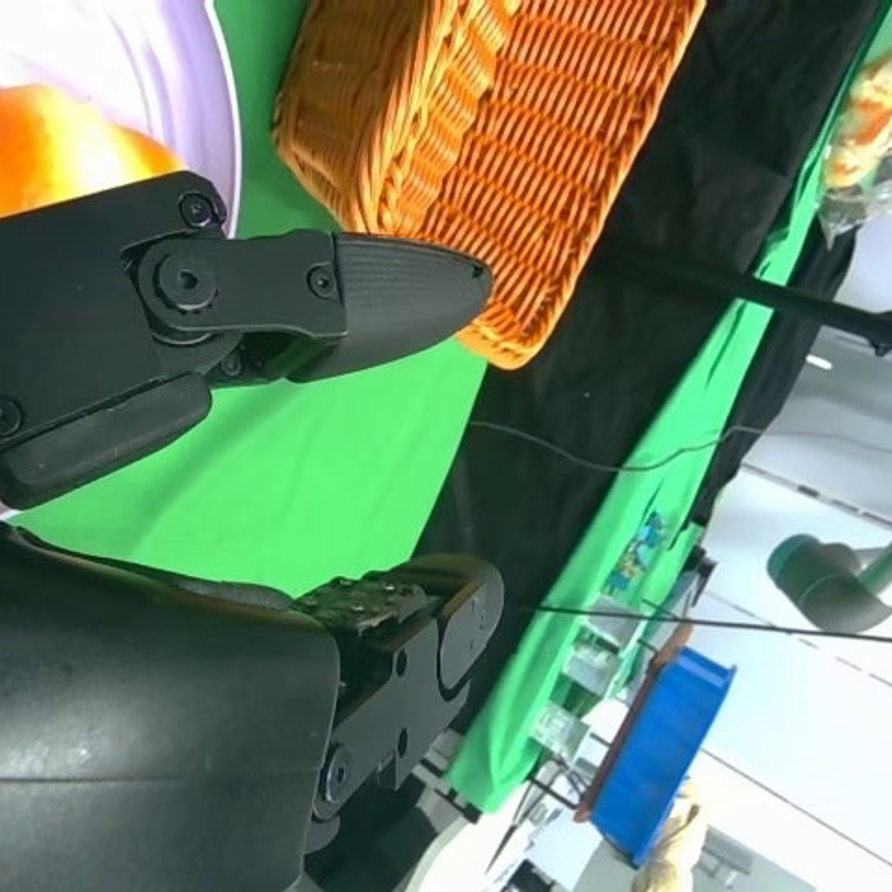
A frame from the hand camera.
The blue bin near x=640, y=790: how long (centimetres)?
25.1 cm.
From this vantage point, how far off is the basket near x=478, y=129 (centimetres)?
38.4 cm.
